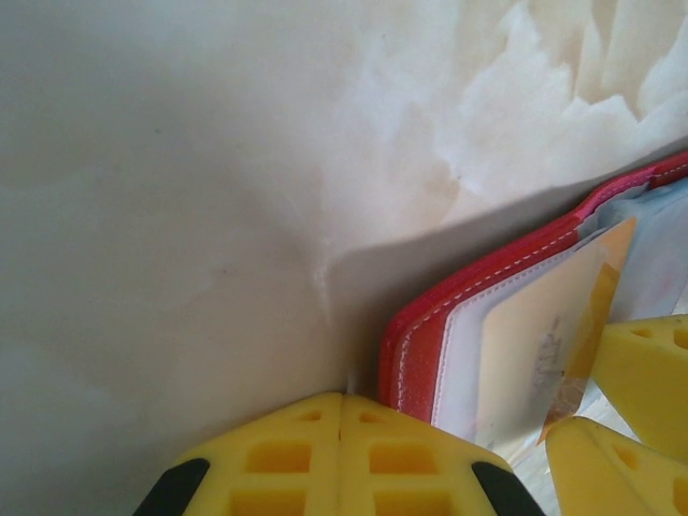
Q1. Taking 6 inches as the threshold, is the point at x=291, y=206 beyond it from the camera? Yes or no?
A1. No

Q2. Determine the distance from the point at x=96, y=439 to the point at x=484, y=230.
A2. 3 inches

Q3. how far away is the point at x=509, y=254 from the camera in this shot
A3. 4 inches

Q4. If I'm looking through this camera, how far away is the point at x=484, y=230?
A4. 4 inches

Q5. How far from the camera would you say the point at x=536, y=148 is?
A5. 4 inches

